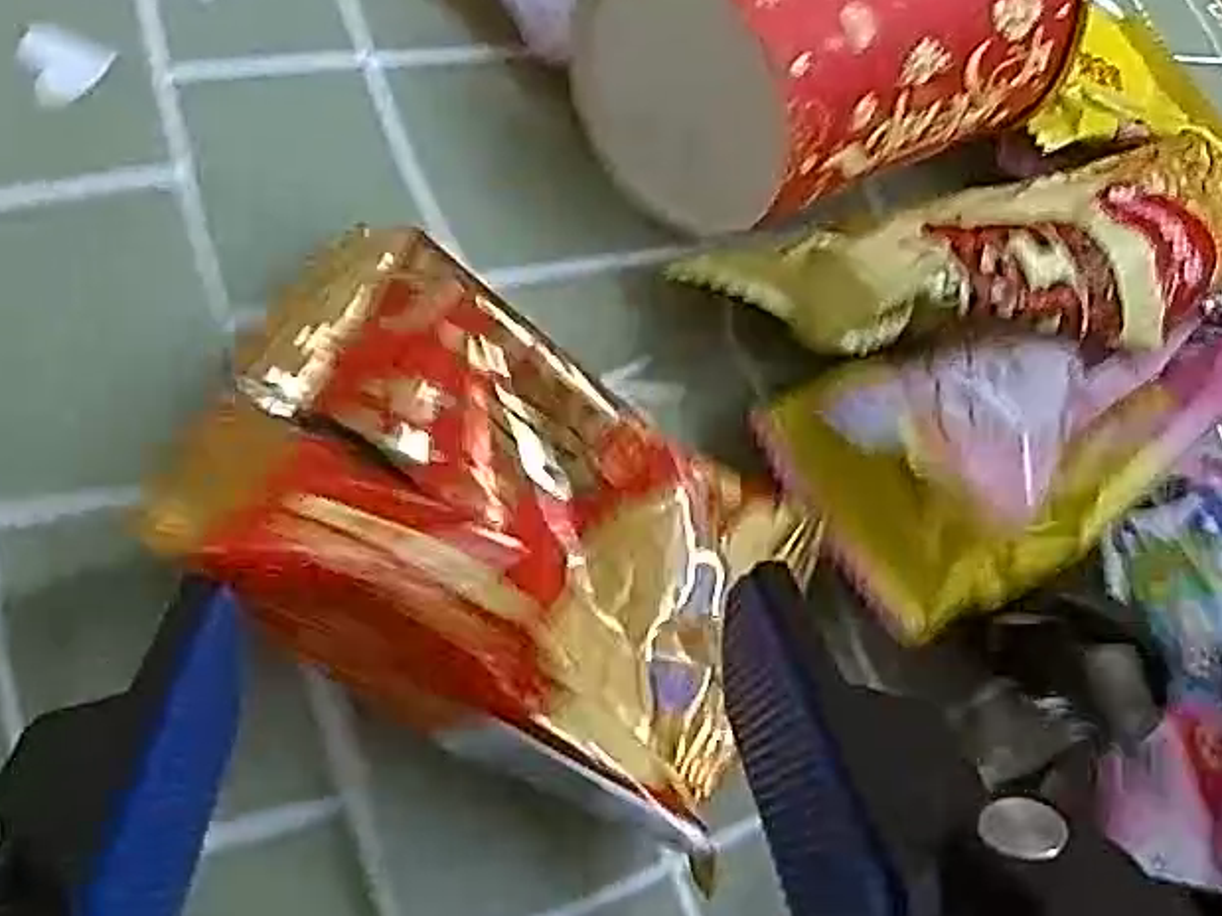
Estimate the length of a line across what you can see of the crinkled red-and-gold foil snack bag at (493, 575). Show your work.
Actual size ≈ 5.1 cm
Edge pixels: (389, 716), (622, 402)
Apparent size = sqrt((622 - 389)^2 + (716 - 402)^2) = 391 px
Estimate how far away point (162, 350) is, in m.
0.165
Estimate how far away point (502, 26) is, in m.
0.226
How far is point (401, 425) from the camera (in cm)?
14.5
